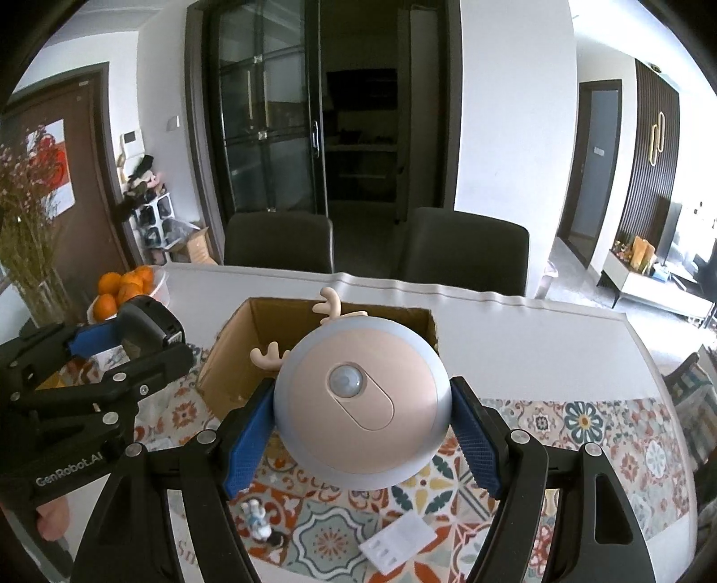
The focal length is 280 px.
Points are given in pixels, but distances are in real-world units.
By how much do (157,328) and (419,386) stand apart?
129 millimetres

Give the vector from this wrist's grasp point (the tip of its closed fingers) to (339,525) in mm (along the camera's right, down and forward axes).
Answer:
(-27, 215, 120)

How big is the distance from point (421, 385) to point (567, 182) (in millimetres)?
1555

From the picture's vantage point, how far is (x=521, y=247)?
0.685 metres

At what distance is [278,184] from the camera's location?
1.521 meters

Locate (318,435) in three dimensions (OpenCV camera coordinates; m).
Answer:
(-0.015, 0.044, 0.089)

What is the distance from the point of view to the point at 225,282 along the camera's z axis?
66.2cm

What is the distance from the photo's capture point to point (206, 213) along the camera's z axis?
159.8cm

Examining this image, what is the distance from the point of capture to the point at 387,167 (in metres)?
2.881

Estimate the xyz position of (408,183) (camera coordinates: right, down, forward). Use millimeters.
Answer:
(271, -734, 1482)

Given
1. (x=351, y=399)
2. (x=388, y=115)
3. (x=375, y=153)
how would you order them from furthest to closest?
(x=375, y=153) > (x=388, y=115) > (x=351, y=399)

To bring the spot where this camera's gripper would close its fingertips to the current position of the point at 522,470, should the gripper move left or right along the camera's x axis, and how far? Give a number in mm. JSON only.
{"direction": "right", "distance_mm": 42}

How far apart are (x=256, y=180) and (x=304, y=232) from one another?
114.5 cm

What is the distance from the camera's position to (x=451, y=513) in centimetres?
25.3

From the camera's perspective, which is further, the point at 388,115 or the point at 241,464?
the point at 388,115

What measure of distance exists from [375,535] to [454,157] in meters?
1.389

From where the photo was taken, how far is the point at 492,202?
48.09 inches

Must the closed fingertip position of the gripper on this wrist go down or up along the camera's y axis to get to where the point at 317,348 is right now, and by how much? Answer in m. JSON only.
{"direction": "up", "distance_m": 0.022}

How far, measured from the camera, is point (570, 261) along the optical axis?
2357 mm

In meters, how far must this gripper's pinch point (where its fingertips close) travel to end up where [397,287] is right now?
0.508

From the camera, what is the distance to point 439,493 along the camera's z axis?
0.907 feet

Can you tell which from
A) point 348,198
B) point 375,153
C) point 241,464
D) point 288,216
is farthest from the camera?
point 348,198

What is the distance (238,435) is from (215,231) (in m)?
1.984

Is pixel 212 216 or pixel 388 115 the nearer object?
pixel 212 216

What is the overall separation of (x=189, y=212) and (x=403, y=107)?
1571mm

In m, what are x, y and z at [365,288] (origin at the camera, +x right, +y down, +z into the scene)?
(0.008, -0.047, 0.624)

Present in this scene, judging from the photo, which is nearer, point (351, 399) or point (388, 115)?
point (351, 399)
